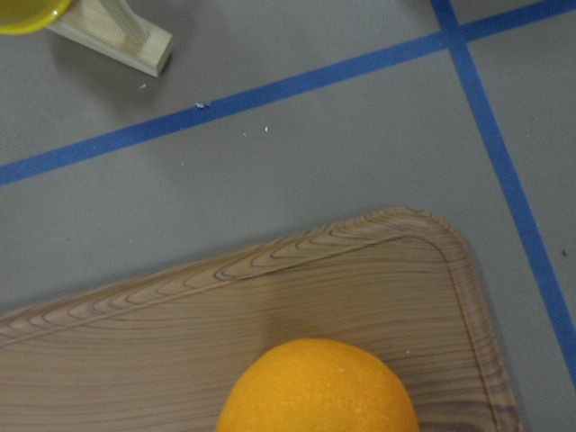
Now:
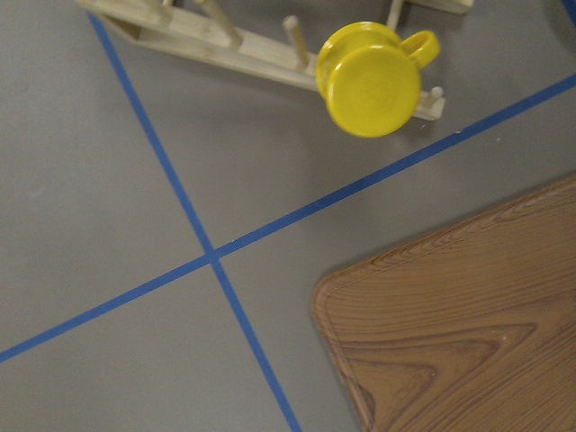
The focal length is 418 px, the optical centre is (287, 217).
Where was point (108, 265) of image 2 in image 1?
out of view
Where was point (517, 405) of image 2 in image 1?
out of view
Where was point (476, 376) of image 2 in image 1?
out of view
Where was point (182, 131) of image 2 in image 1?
out of view
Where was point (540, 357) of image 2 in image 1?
out of view
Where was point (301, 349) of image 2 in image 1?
out of view
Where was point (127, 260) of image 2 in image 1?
out of view
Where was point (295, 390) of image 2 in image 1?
out of view
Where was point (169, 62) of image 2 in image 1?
out of view
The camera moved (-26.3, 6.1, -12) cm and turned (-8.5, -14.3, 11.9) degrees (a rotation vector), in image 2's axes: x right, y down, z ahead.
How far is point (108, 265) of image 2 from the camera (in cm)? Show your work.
In image 1: out of view, so can't triangulate
Depth ≈ 43.6 cm
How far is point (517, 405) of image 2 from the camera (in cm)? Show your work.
In image 1: out of view, so can't triangulate
Depth ≈ 37.2 cm
